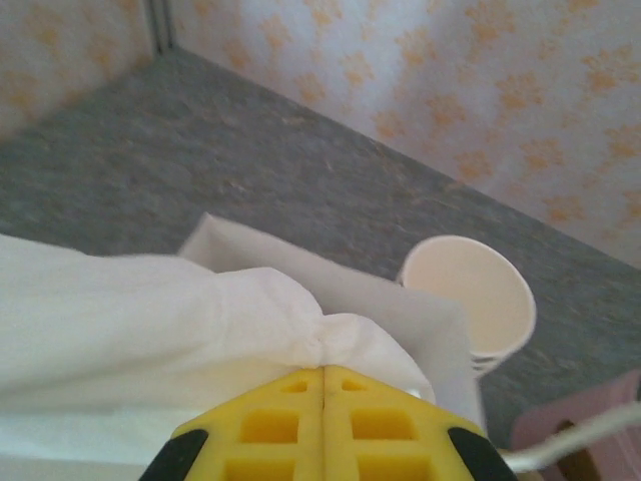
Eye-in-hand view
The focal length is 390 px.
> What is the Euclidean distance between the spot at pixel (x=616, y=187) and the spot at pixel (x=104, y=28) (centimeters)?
77.5 centimeters
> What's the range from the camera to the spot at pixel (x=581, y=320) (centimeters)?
49.7 centimeters
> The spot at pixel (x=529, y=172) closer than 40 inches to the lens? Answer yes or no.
Yes
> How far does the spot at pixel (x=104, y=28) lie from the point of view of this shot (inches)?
23.7 inches
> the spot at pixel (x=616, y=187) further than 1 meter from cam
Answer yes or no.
No
